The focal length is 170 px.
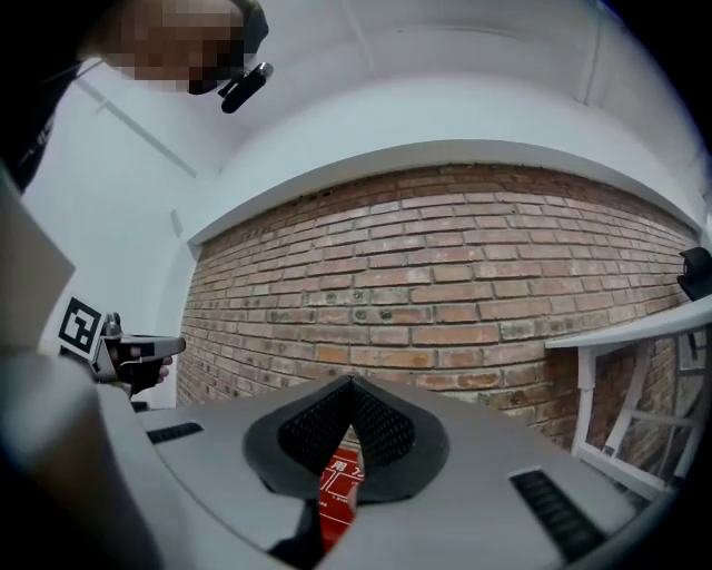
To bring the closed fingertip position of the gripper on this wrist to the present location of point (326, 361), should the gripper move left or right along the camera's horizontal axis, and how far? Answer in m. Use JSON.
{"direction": "left", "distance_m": 0.078}

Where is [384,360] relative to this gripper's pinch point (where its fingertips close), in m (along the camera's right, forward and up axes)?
(0.089, 0.330, -0.138)

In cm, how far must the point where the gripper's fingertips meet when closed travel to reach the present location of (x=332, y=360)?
41.3

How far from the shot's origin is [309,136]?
0.768 metres

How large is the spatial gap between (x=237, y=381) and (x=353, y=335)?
559mm

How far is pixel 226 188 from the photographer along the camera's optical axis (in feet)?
3.203

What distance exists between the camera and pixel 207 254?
40.74 inches

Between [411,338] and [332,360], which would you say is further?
[332,360]

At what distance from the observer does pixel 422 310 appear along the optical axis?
446 mm

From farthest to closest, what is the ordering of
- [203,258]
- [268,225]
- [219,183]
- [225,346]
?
[219,183], [203,258], [268,225], [225,346]

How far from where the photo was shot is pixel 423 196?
0.563m

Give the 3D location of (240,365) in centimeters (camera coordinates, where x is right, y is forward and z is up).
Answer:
(-47.6, 59.6, -31.7)

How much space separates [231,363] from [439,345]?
32.18 inches

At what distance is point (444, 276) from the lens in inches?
17.83

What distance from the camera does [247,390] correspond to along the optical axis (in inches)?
21.66

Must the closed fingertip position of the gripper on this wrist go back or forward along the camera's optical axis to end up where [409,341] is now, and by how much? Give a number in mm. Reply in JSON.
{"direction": "forward", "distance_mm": 328}

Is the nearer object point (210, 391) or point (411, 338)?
point (411, 338)

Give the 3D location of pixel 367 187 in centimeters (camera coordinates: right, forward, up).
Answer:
(5.8, 66.8, 44.7)

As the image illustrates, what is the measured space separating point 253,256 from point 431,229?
2.688ft

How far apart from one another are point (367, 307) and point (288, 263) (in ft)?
1.292

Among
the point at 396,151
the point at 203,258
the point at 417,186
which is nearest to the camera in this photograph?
the point at 396,151

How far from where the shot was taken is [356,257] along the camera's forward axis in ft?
1.870

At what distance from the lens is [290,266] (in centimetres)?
66.2

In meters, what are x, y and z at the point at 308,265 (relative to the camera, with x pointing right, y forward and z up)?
(-0.175, 0.632, 0.094)

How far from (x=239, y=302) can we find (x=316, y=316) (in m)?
0.450

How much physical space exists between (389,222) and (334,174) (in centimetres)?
32.8

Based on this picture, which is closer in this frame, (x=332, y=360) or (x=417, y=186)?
(x=332, y=360)
